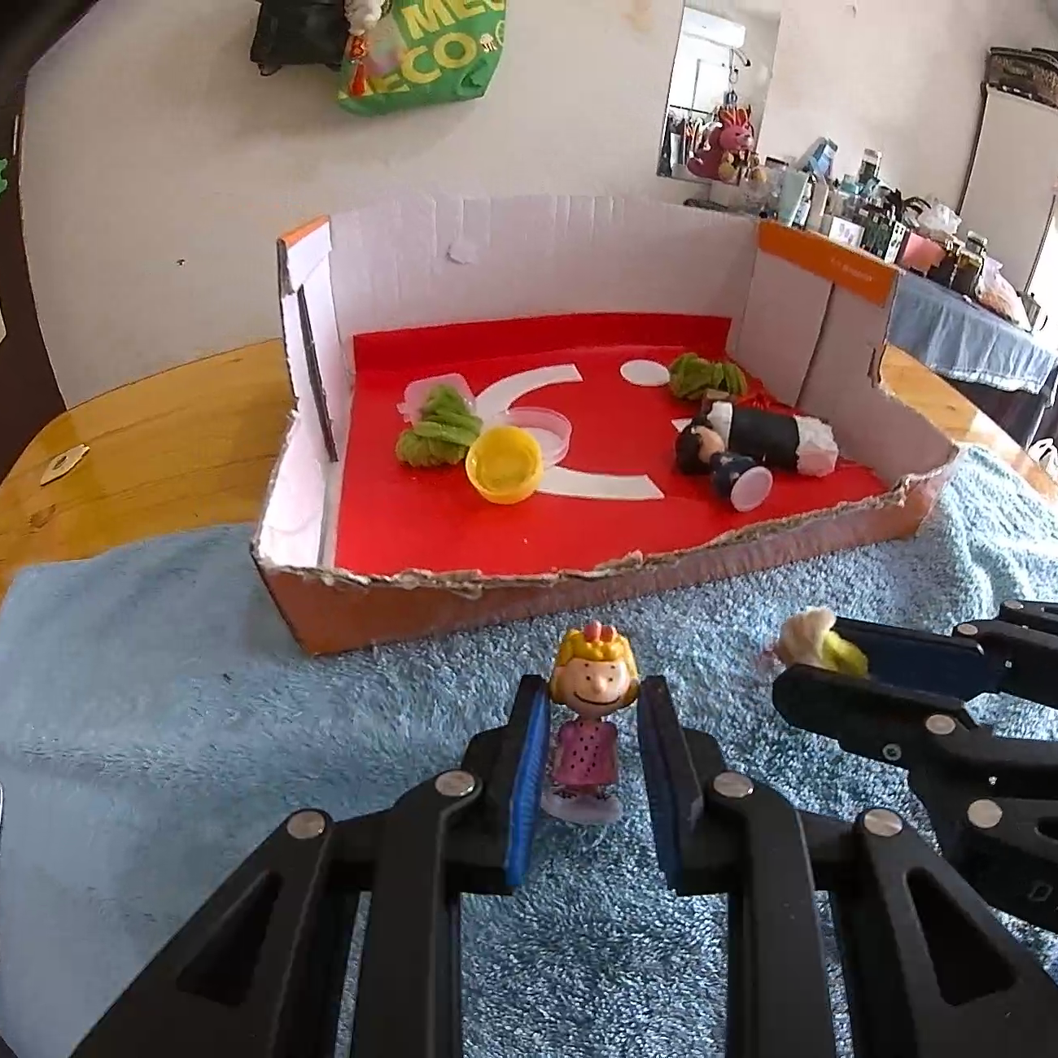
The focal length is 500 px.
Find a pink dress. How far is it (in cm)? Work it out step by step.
Position in the image: (589, 762)
Endpoints: (560, 753), (616, 753)
Size in the image = 616 - 560 = 56 px
Real size ~ 1.3 cm
Depth = focal length * real size / size in the image = 500 * 1.3 / 56 = 11.6 cm
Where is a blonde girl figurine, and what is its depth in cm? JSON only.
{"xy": [593, 677], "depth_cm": 11.3}
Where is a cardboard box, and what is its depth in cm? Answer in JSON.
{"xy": [802, 306], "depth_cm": 26.2}
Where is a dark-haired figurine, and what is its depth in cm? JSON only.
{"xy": [734, 427], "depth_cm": 23.1}
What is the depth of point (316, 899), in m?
0.05
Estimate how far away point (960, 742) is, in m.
0.08
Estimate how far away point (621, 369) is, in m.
0.30
